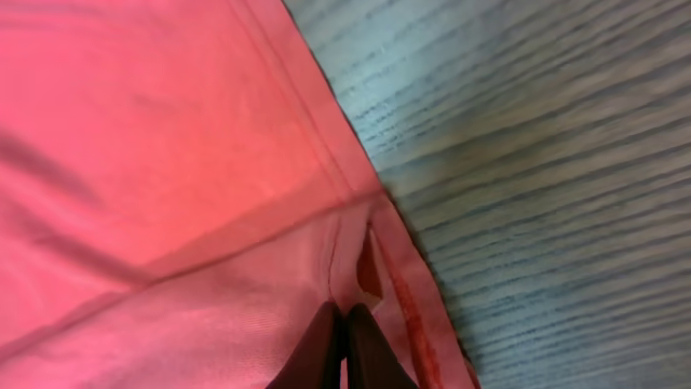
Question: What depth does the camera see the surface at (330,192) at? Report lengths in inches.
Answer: 5.8in.

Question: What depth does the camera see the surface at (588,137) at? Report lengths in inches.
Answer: 4.8in.

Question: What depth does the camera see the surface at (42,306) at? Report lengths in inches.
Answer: 7.9in.

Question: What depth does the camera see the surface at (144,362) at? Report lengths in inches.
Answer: 7.6in.

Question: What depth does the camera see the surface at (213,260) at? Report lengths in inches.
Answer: 6.7in.

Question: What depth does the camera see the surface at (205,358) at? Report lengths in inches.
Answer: 7.2in.

